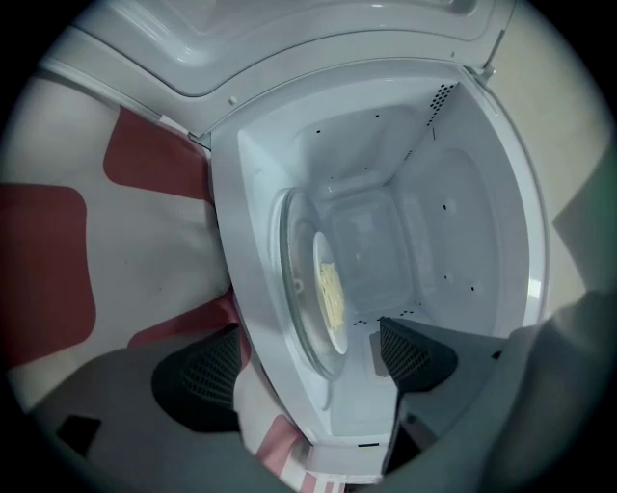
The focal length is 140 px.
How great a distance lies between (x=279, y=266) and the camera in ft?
0.308

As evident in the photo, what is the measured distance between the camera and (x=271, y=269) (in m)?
0.088

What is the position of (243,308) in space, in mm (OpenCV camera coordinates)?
(-43, 38, 85)

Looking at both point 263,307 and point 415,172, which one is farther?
point 415,172

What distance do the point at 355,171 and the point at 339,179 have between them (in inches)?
1.24

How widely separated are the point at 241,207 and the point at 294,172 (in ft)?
0.380

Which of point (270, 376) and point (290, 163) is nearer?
point (270, 376)

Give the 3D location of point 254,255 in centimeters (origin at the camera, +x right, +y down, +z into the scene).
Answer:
(-3.3, 0.4, 8.3)

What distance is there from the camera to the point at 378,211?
0.961ft

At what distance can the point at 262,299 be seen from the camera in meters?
0.083

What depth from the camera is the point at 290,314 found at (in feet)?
0.295

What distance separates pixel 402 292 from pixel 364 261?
0.113 m

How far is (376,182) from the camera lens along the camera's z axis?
10.48 inches

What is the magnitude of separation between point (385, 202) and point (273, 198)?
26.5cm

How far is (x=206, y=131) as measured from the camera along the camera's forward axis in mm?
73

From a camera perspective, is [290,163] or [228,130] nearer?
[228,130]

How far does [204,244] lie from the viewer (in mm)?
91

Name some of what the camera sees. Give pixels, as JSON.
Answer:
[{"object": "glass turntable", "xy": [294, 278]}]
